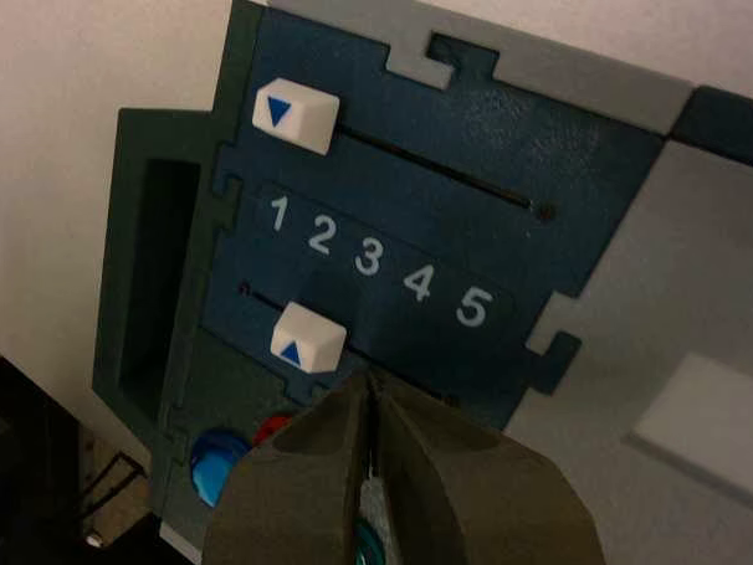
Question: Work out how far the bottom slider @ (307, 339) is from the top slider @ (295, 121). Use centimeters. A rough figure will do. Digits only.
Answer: 6

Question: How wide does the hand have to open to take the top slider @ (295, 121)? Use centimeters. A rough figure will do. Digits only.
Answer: 2

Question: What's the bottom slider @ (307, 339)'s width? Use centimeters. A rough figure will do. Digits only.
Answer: 2

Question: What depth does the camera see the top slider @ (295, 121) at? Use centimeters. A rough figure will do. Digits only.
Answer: 12

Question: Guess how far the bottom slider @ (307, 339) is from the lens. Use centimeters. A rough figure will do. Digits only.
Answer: 14

